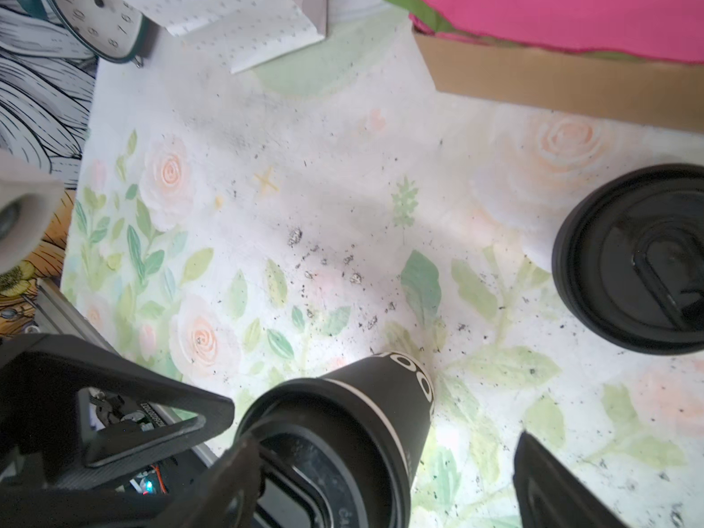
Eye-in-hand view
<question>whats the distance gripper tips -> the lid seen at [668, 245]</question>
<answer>roughly 15.5 cm</answer>
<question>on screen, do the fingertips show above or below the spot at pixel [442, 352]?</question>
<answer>below</answer>
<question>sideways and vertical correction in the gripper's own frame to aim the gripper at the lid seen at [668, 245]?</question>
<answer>right by 13.2 cm and up by 3.6 cm</answer>
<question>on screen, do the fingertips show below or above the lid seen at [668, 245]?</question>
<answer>below</answer>
